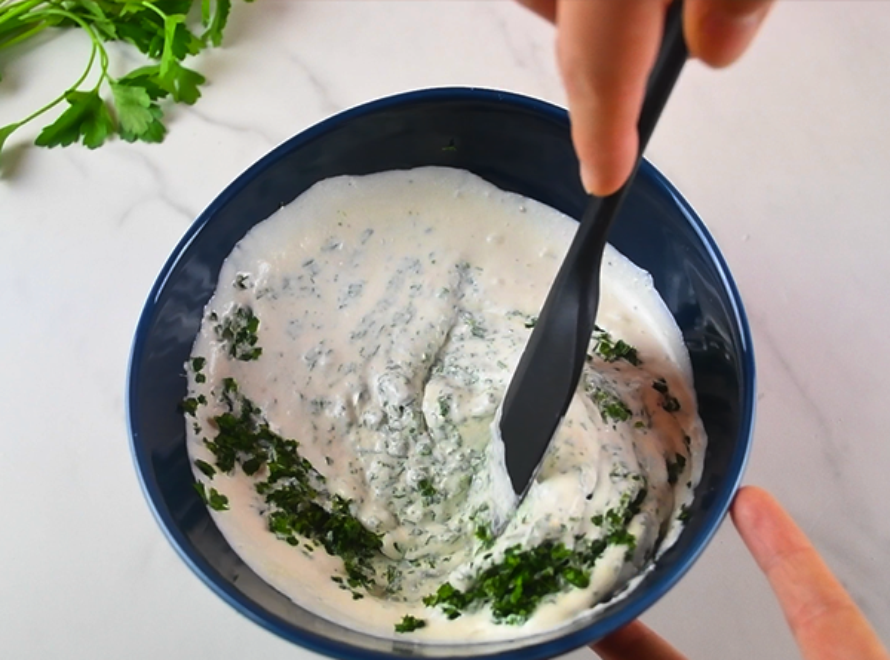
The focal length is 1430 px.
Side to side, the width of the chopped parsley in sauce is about 14.5cm.
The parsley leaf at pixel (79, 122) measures 2.6cm across.
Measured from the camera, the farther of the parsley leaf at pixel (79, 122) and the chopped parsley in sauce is the parsley leaf.
